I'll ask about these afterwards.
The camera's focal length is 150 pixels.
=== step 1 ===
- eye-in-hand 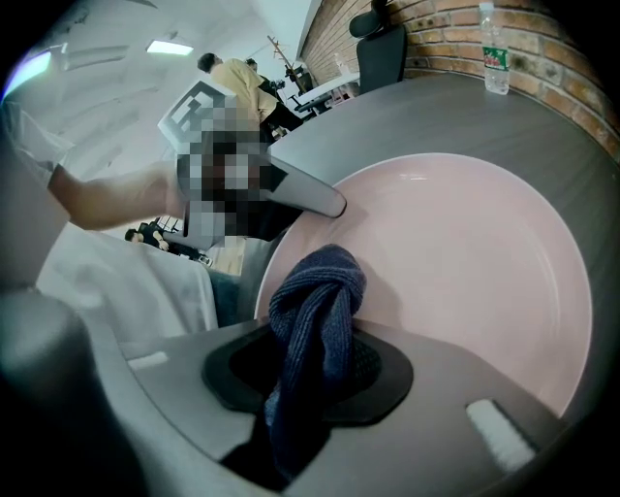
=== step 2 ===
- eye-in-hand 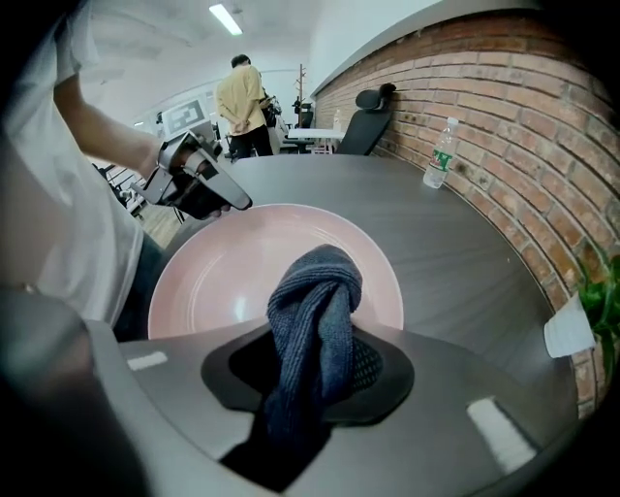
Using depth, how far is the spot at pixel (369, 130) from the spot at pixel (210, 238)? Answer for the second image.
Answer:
907 millimeters
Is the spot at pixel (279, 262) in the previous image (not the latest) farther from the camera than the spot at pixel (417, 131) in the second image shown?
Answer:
no
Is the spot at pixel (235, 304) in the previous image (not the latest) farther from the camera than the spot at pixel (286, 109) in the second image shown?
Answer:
no
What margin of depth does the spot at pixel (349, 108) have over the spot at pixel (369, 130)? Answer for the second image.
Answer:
495 millimeters
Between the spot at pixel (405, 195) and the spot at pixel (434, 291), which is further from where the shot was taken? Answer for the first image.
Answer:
the spot at pixel (405, 195)
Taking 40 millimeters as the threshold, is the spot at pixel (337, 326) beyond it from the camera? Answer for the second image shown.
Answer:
yes
